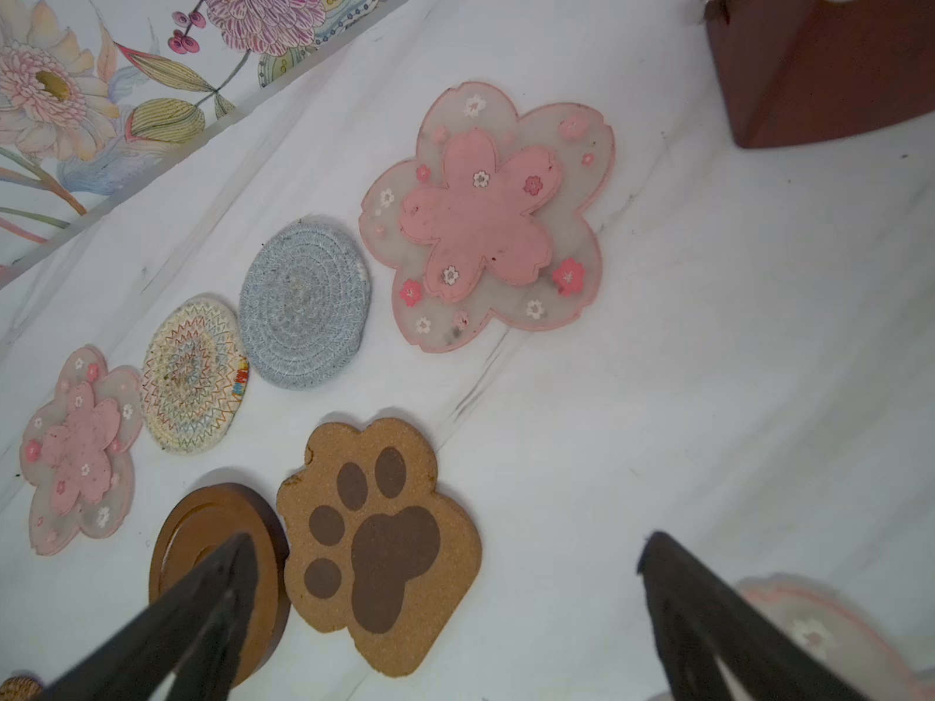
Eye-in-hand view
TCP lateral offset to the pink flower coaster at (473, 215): Right by 20mm.
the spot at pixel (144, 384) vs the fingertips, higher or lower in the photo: Higher.
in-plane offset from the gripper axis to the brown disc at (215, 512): Left by 143mm; down by 122mm.
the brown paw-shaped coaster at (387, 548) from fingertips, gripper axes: Left by 29mm; down by 105mm; forward by 79mm.
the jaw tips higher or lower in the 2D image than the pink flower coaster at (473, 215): Lower.
